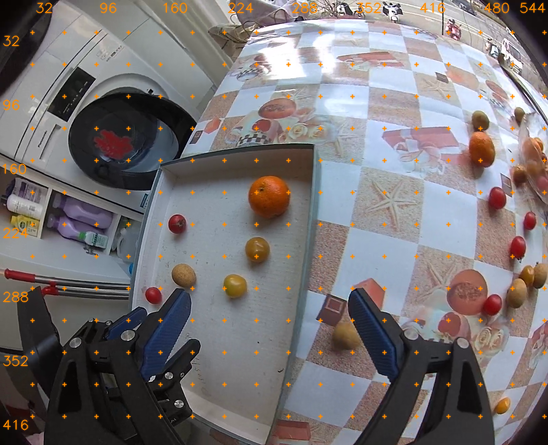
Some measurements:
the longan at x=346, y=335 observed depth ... 13.9 cm
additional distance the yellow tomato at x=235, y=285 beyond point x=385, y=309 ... 3.4 cm
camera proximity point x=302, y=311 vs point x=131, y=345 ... point x=131, y=345
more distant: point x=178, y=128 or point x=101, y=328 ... point x=178, y=128
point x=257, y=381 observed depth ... 17.0 cm
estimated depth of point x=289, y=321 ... 17.6 cm
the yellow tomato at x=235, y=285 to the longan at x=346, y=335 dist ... 10.4 cm
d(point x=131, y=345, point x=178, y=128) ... 59.1 cm
